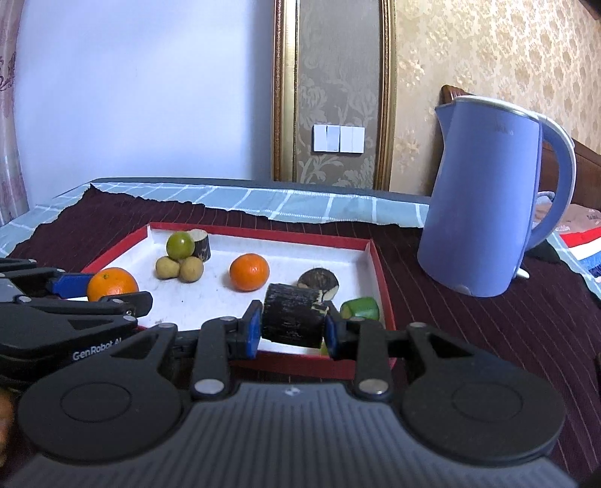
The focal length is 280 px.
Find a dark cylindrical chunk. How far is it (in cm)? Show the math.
Pixel: (293, 311)
Endpoints: (289, 344), (298, 287)
Span in the image = √((298 − 289)² + (344 − 287)²) = 58 px
True span ≈ 2.8 cm
Depth = focal length × true span / span in the image = 280 × 2.8 / 58 = 13.5 cm
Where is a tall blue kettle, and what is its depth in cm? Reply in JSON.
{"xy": [479, 232], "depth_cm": 26.6}
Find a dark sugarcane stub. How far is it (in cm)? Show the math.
Pixel: (318, 278)
Endpoints: (303, 272), (337, 291)
Span in the image = √((337 − 303)² + (291 − 272)²) = 39 px
True span ≈ 3.9 cm
Depth = focal length × true span / span in the image = 280 × 3.9 / 39 = 28.0 cm
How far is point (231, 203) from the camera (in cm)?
55.8
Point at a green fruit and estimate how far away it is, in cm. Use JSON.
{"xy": [180, 243], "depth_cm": 29.9}
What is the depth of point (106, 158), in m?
0.920
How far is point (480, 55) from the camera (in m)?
0.791
